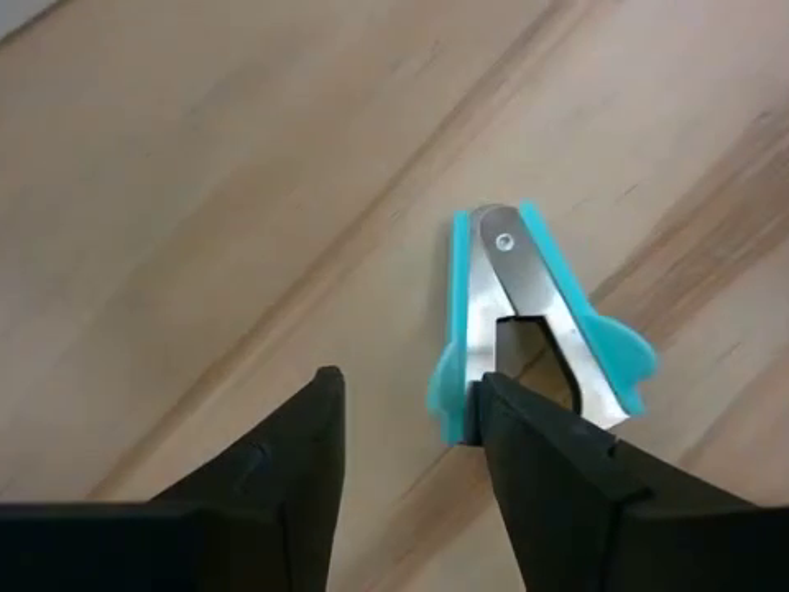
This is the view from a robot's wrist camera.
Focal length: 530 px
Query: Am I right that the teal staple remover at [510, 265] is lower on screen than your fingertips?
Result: no
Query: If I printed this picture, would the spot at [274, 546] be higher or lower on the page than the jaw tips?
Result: lower
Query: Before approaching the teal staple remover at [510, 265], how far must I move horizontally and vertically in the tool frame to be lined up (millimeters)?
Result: 24 millimeters right, 20 millimeters up
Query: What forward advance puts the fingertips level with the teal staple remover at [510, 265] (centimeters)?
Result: 2.5 centimeters
